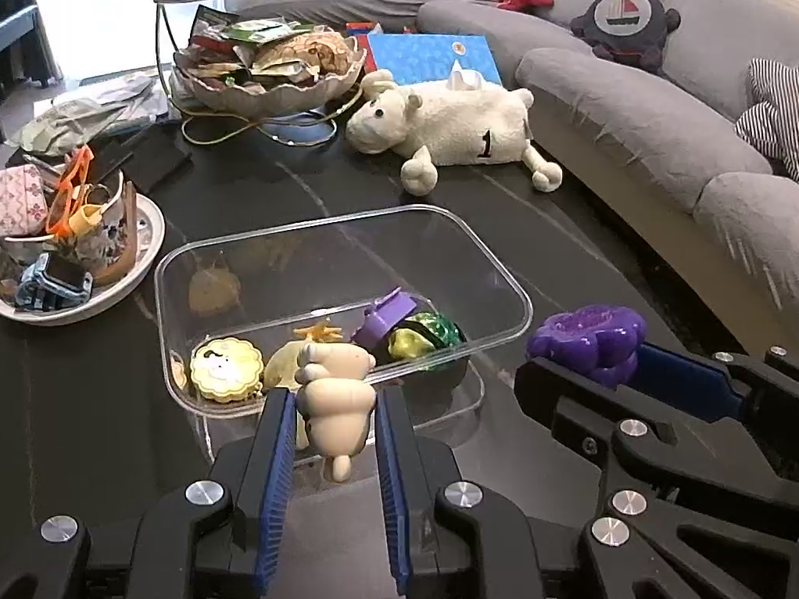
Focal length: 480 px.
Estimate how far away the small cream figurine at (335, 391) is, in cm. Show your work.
Real size ≈ 3.4 cm
Edges: (335, 343), (335, 481)
Apparent size = 481 − 343 = 138 px
Distance = focal length × real size / apparent size = 480 × 3.4 / 138 = 11.8 cm
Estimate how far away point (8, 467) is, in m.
0.29
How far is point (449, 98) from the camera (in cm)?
60.1
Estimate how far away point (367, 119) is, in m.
0.60
